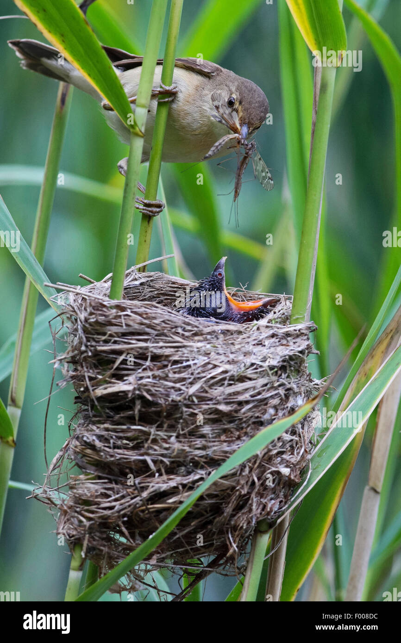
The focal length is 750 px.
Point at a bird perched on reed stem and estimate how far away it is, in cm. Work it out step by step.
Pixel: (182, 96)
Endpoints: (10, 46), (257, 127)
Span in pixels = √((257 - 10)² + (127 - 46)²) = 260 px
Actual span ≈ 13.5 cm
Distance from the camera = focal length × actual span / span in pixels = 750 × 13.5 / 260 = 38.9 cm
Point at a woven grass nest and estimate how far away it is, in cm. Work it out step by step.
Pixel: (174, 425)
Endpoints: (135, 587), (189, 283)
Span in pixels = √((189 - 135)² + (587 - 283)²) = 309 px
Actual span ≈ 11.8 cm
Distance from the camera = focal length × actual span / span in pixels = 750 × 11.8 / 309 = 28.6 cm
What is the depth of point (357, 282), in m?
0.44
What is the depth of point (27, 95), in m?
0.48
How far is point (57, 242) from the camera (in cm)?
49.4
